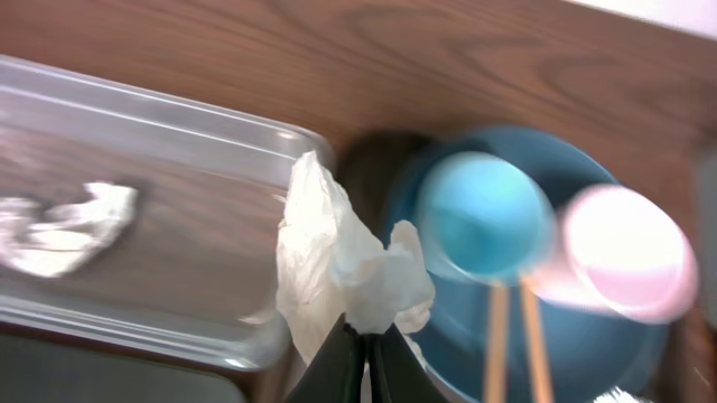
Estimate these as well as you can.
<question>I need the actual distance from the spot at pixel (2, 73) to the spot at pixel (683, 202), not the on-screen one. Tell me briefly.</question>
<answer>53.0 cm or so.</answer>
<question>Which one is more in the foreground, the spot at pixel (37, 73) or the spot at pixel (220, 311)? Tell me briefly.</question>
<answer>Looks like the spot at pixel (37, 73).</answer>
<question>Tell me the distance from the camera to the spot at pixel (2, 73). Tell me briefly.</question>
<answer>Roughly 21.7 cm from the viewpoint.</answer>
<question>Let me check the distance from the spot at pixel (220, 311) to the spot at pixel (262, 133). Tell me briefly.</question>
<answer>I get 13.8 cm.</answer>
